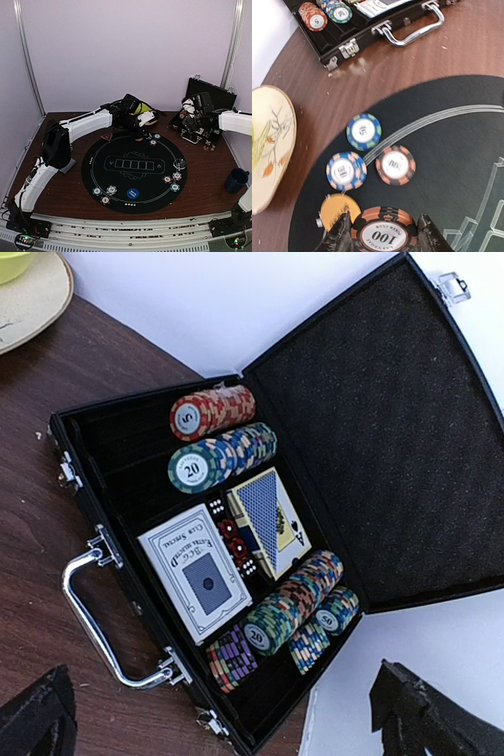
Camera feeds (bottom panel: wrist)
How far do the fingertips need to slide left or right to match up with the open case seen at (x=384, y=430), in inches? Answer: Laterally, the open case seen at (x=384, y=430) lies away from the gripper tips by 5.6 in to the right.
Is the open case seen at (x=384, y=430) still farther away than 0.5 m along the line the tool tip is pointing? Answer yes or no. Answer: no
